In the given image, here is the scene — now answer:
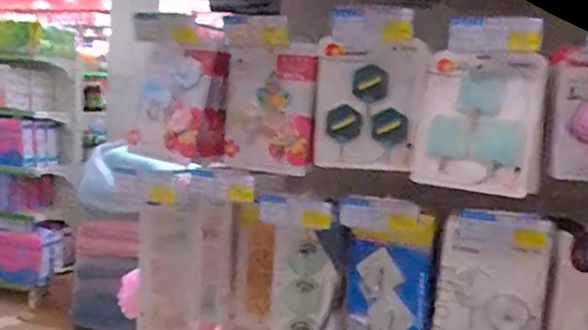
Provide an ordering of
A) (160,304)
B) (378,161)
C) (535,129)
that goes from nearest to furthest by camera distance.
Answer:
1. (535,129)
2. (378,161)
3. (160,304)

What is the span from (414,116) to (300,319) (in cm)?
34.2

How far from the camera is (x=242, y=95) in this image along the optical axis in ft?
2.516

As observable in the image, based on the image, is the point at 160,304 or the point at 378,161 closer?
the point at 378,161

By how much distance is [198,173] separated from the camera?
0.761 metres

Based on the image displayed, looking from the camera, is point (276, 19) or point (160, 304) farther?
point (160, 304)

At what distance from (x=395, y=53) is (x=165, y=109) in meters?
0.333

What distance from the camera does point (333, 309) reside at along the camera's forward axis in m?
0.811

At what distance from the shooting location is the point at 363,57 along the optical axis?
70.5cm

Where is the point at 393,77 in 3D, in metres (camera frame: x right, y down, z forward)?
(0.130, -0.114, 0.709)

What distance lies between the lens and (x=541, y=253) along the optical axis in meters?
0.668

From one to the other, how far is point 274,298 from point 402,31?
0.416 metres

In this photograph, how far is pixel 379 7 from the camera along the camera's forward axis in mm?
681

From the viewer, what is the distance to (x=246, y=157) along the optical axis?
0.789 m

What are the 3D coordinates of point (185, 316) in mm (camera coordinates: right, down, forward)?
(-178, 248, 888)

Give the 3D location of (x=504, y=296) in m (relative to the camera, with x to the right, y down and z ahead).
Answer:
(0.265, 0.165, 0.685)

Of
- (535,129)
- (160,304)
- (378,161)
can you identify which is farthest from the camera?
(160,304)

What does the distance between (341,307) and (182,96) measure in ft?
1.275

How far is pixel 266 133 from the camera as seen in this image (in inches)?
29.53

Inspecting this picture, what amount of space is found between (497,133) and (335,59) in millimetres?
222

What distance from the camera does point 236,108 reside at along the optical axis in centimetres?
77.8

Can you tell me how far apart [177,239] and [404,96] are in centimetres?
39.0

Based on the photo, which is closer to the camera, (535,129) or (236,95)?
(535,129)
